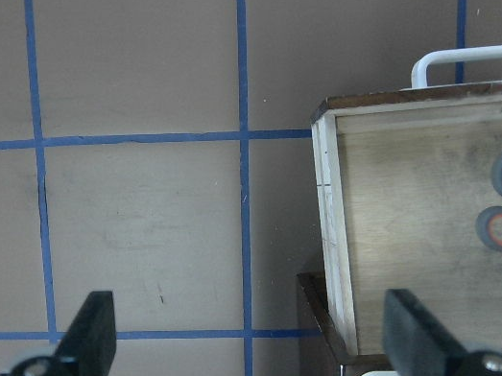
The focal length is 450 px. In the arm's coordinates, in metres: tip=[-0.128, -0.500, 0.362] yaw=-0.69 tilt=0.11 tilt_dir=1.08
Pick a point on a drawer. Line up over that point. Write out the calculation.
Drawer: pixel (328, 235)
Spot straight below the gripper: (241, 187)
Offset right in the image ≈ 0.072 m
Offset up in the image ≈ -0.027 m
Image right, in the arm's axes = (cos(yaw), sin(yaw)) = (cos(-0.69), sin(-0.69)) = (0.771, -0.637)
Image up, in the arm's axes = (-sin(yaw), cos(yaw)) = (0.637, 0.771)
Move = offset right * image right + offset up * image up = 0.072 * (0.771, -0.637) + (-0.027) * (0.637, 0.771) = (0.038, -0.067) m
New position = tip + move = (-0.128, -0.500) + (0.038, -0.067) = (-0.090, -0.567) m
Distance to move = sqrt(0.038^2 + (-0.067)^2) = 0.077 m
Lined up before the move (within 0.02 m)? 0.077 >= 0.02, so no
